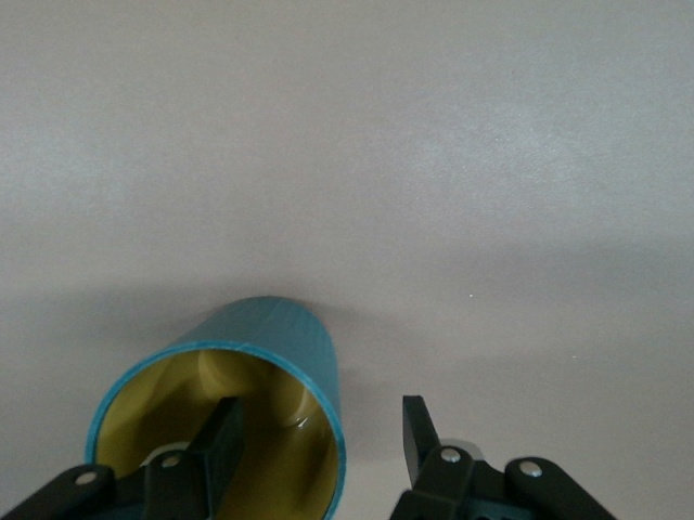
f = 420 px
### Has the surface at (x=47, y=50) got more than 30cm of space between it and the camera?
no

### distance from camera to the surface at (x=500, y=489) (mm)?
105mm

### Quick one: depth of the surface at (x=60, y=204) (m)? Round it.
0.21m

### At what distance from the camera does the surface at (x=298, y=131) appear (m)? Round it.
0.21m

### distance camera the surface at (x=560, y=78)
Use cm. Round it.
22cm

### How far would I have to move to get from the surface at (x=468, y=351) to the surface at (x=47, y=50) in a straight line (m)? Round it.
0.26m

